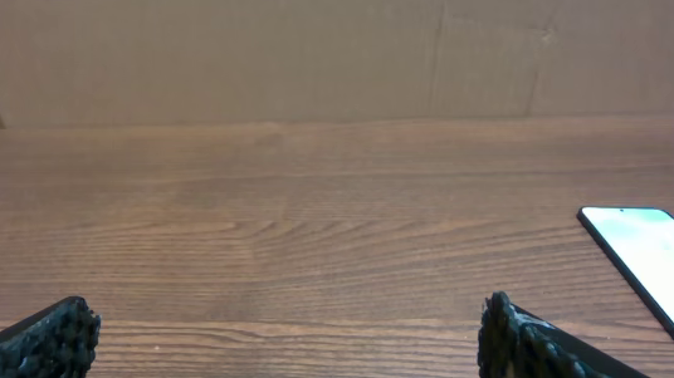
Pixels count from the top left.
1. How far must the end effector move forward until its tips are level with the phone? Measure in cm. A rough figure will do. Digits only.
21
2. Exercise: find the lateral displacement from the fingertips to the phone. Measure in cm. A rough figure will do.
30 right
